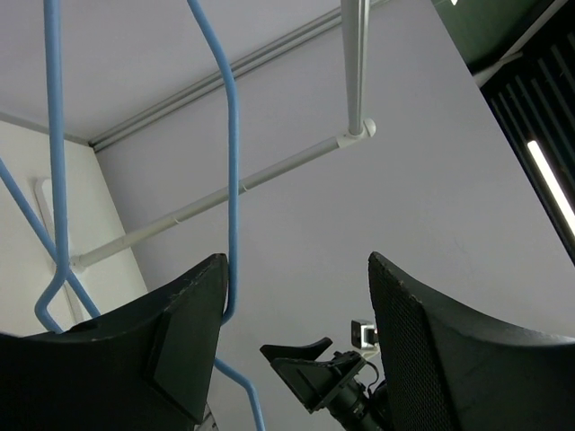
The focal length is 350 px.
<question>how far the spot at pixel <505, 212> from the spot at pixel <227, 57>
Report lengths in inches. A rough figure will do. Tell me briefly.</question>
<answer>The distance from the spot at pixel <505, 212> to the spot at pixel <227, 57> is 30 inches.</answer>
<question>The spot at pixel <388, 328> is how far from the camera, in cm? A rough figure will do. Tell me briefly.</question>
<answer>From the viewpoint of this photo, the spot at pixel <388, 328> is 11 centimetres away.</answer>
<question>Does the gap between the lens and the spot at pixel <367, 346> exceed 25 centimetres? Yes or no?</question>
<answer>Yes</answer>
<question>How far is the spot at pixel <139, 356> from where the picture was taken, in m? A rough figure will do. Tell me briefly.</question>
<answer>Relative to the camera, the spot at pixel <139, 356> sits at a depth of 0.07 metres.</answer>
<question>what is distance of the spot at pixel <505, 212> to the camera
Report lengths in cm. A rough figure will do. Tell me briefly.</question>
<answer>In this image, the depth of the spot at pixel <505, 212> is roughly 79 centimetres.</answer>
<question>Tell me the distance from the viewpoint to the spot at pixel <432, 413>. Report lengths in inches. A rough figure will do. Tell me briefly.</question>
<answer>The camera sees the spot at pixel <432, 413> at a depth of 3 inches.</answer>
